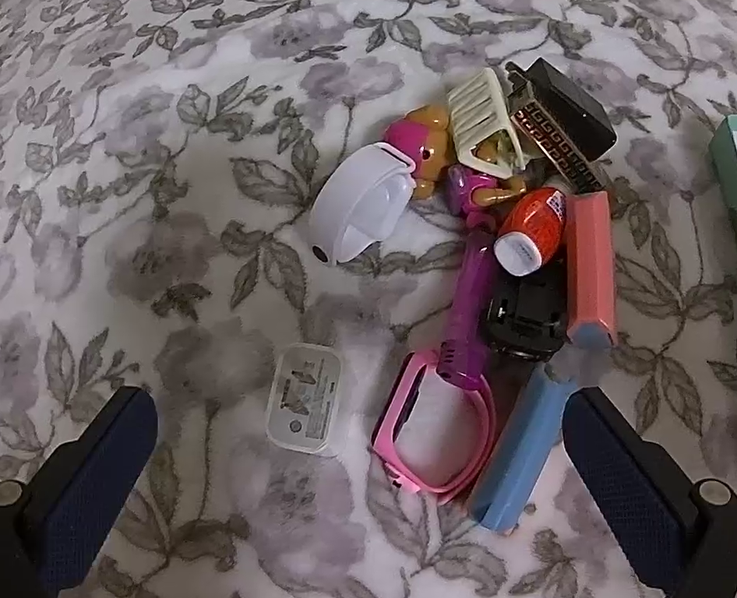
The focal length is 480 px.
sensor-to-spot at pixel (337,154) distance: 26.7 centimeters
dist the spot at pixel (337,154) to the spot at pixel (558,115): 12.6 centimeters
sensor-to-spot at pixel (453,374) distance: 19.1 centimeters
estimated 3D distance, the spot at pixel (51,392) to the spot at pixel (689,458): 34.1 centimeters
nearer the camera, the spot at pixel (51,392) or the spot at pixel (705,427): The spot at pixel (705,427)
